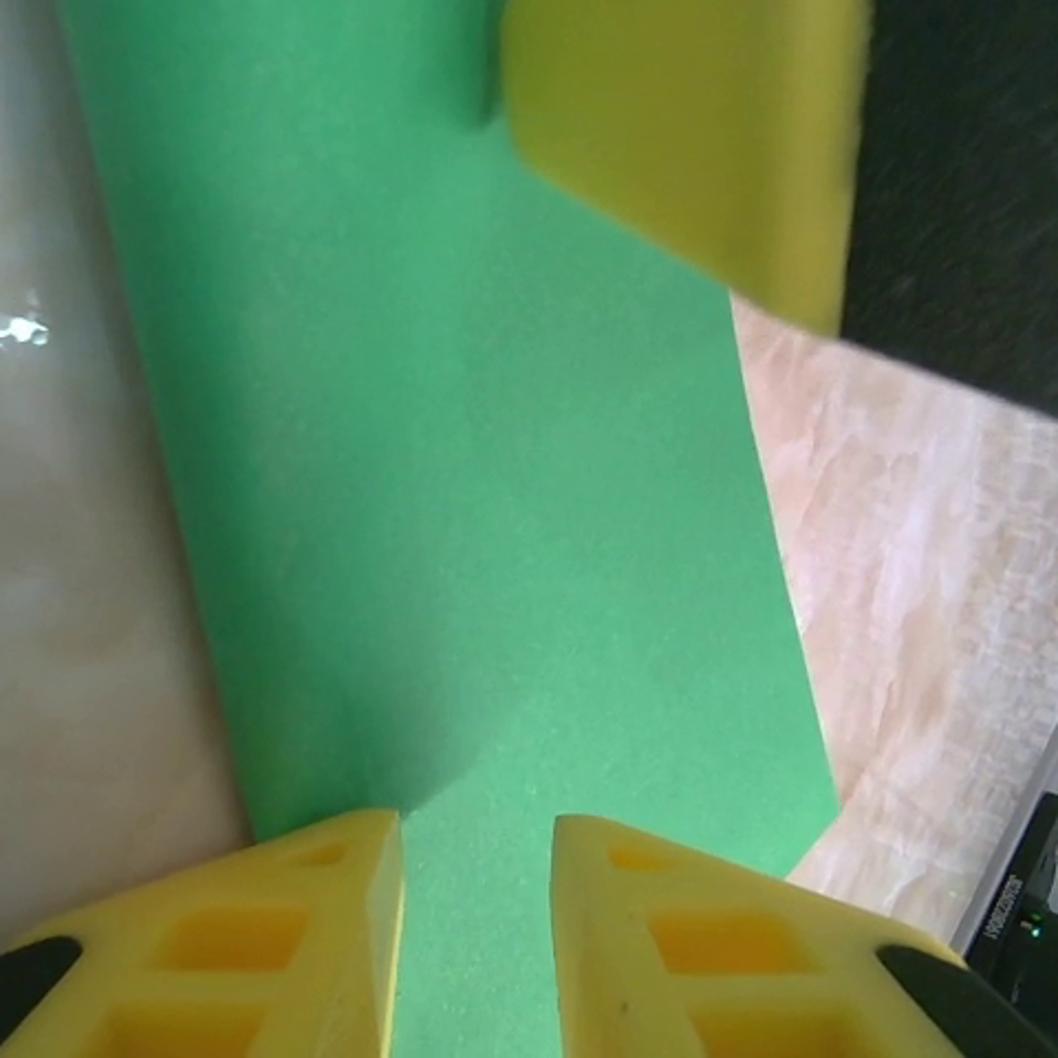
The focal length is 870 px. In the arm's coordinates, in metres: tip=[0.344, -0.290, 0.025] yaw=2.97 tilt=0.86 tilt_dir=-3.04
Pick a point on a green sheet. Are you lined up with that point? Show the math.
Green sheet: at (452, 419)
Spot straight below the gripper: (422, 823)
Gap right in the image ≈ 0.006 m
Gap up in the image ≈ 0.045 m
Image right, in the arm's axes = (cos(yaw), sin(yaw)) = (cos(2.97), sin(2.97)) = (-0.985, 0.171)
Image up, in the arm's axes = (-sin(yaw), cos(yaw)) = (-0.171, -0.985)
Move = gap right × image right + gap up × image up = 0.006 × (-0.985, 0.171) + 0.045 × (-0.171, -0.985) = (-0.014, -0.043) m
Target = tip + move = (0.344, -0.290) + (-0.014, -0.043) = (0.330, -0.333) m
Distance to move = √((-0.014)² + (-0.043)²) = 0.045 m
Lined up (within 0.02 m)? 0.045 ≥ 0.02, so no
